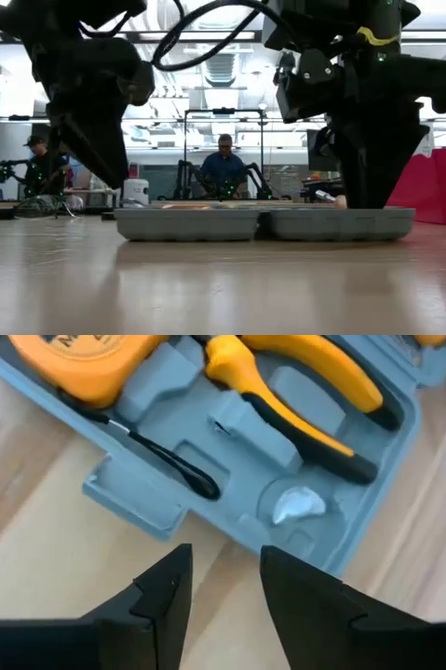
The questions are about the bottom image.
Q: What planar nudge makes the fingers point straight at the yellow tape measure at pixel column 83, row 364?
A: Left 59 millimeters, up 67 millimeters.
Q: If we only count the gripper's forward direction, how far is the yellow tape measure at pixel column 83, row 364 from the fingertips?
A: 34 millimeters.
